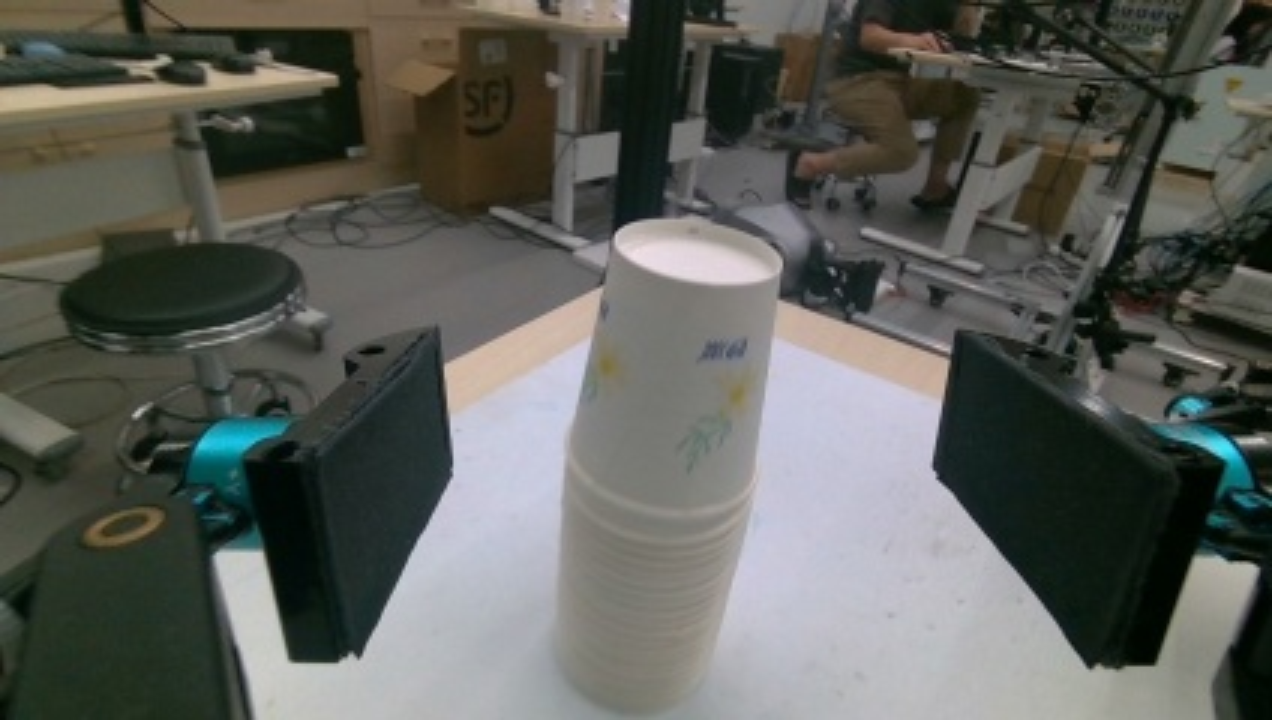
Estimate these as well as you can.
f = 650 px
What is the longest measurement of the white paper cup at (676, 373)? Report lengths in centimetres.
9.5
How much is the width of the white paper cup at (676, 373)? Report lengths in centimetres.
5.7
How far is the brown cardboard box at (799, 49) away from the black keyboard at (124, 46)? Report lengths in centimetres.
421.6
